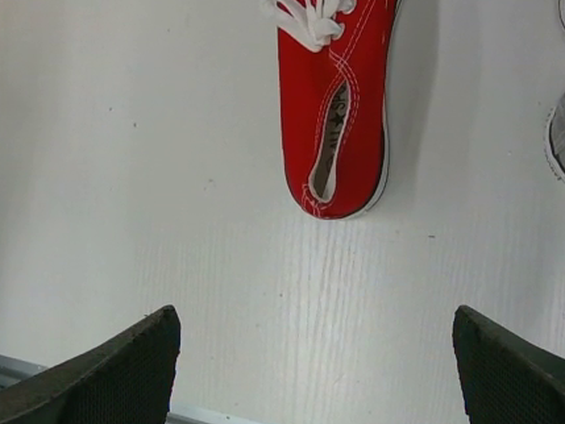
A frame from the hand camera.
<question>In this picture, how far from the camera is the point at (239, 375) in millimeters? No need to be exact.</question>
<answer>365 mm</answer>
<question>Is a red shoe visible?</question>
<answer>yes</answer>
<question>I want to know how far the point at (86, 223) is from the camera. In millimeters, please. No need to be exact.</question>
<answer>432 mm</answer>
